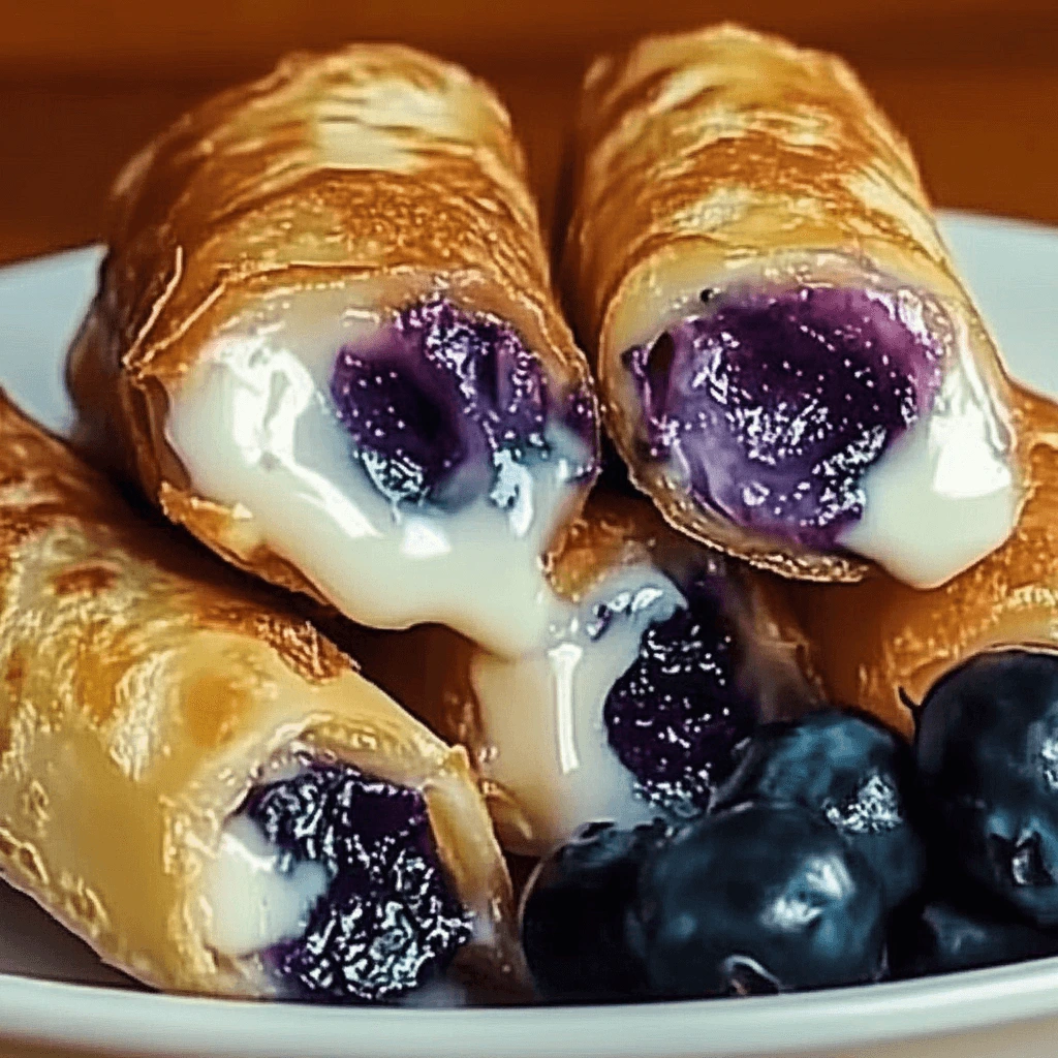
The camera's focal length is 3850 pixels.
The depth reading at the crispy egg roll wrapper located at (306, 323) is 30 centimetres.
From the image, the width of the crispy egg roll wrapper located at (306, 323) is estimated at 4 centimetres.
